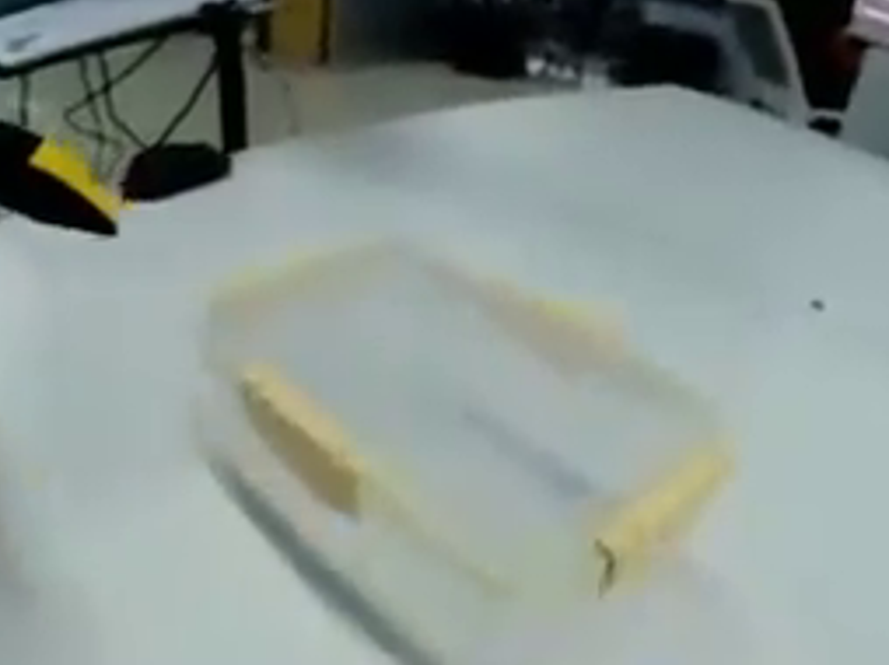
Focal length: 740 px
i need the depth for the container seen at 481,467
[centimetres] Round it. Roughly 30 centimetres from the viewpoint.
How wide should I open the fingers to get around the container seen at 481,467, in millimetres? It measures about 129 millimetres.
